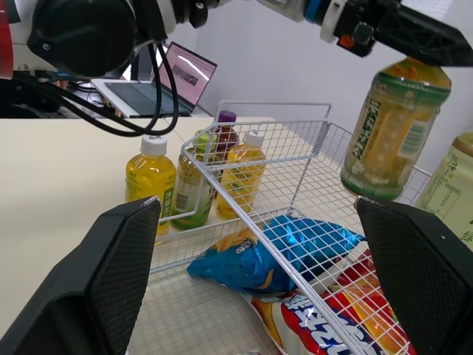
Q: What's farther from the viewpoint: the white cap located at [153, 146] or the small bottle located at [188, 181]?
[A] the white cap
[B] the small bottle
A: [B] the small bottle
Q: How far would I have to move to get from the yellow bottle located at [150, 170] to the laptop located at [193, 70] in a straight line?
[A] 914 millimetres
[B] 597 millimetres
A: [A] 914 millimetres
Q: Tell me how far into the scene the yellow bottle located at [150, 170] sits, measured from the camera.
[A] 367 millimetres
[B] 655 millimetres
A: [A] 367 millimetres
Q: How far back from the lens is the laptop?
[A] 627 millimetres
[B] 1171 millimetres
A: [B] 1171 millimetres
